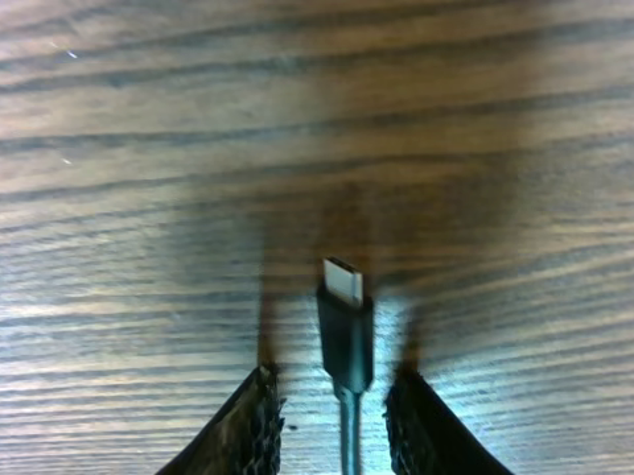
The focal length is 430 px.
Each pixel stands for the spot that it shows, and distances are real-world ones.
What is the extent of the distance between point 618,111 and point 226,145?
64mm

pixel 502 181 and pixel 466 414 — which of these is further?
pixel 466 414

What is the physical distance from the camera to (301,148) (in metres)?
0.073

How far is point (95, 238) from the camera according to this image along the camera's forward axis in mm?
86

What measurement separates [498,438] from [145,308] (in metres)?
0.088

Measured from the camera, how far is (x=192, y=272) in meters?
0.088

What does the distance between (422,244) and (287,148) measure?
0.099ft

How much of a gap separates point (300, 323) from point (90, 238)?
0.045 metres

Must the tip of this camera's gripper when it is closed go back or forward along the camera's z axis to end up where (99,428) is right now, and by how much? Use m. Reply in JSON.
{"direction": "forward", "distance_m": 0.019}

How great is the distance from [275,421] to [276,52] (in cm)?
7.0

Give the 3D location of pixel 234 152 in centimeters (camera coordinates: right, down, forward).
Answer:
(-1.4, -1.5, 7.5)

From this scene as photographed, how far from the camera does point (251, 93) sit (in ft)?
0.228

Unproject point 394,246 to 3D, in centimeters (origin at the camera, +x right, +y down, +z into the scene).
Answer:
(1.5, 0.2, 8.0)

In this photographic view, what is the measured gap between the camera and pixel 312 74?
0.067 meters

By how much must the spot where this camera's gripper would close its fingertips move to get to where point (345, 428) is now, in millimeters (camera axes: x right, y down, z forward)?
(1, 12, 9)

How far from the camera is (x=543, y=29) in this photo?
0.198 feet

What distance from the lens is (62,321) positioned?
0.097 metres

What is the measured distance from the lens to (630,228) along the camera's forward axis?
73 mm

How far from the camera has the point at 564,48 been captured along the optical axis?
0.061 m

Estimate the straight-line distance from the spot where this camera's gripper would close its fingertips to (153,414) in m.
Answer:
0.050

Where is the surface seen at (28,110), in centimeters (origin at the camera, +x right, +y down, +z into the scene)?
(-4.9, -2.2, 7.5)

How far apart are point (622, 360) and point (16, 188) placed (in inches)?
4.96

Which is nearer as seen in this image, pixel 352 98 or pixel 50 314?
pixel 352 98

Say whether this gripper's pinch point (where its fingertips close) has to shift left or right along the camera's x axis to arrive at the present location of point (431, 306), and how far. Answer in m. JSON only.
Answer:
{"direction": "right", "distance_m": 0.017}
